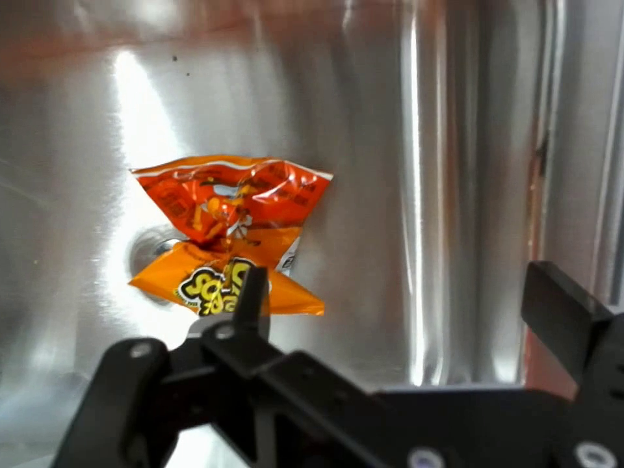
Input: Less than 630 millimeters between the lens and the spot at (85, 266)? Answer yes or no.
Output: Yes
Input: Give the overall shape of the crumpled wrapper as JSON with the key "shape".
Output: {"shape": "bow-tie, pinched in the middle and flared at both ends"}
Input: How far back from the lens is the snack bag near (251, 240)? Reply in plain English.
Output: Its depth is about 257 millimeters.
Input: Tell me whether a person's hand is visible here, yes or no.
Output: No, none is visible.
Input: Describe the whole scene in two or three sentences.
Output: A crumpled orange and red wrapper with dark, yellow-edged lettering lies on a shiny metal surface that looks like a sink basin. Black gripper parts reach in from the bottom and right of the view, and bright reflections streak across the metal.
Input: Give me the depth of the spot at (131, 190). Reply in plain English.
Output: 318 millimeters from the camera.
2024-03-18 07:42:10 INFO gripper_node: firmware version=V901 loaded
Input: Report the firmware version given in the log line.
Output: The firmware version is V901.
